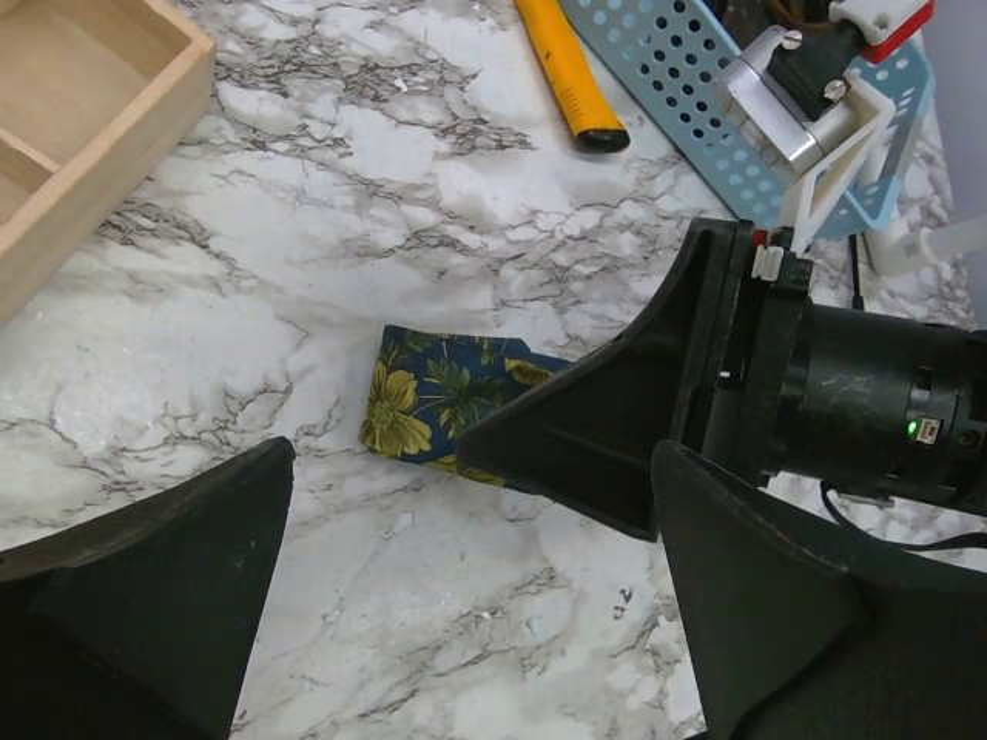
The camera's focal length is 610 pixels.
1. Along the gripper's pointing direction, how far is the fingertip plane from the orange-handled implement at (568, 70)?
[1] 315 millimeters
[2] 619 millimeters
1
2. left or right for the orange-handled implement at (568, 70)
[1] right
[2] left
1
